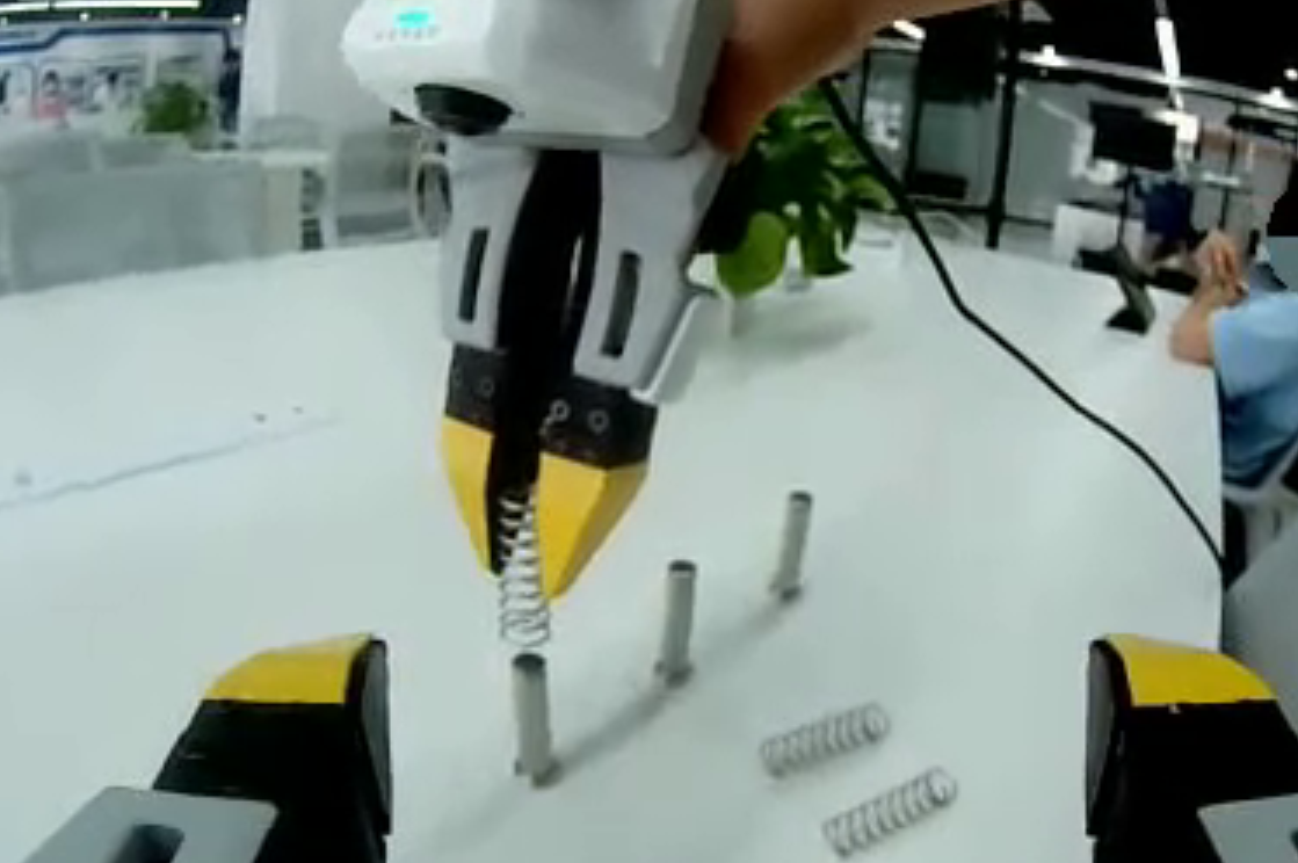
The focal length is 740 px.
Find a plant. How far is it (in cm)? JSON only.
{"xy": [805, 172], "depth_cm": 73.4}
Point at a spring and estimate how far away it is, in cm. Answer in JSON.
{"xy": [927, 791], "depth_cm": 23.7}
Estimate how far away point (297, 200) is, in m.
2.625
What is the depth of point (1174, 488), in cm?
51.5
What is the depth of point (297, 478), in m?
0.404
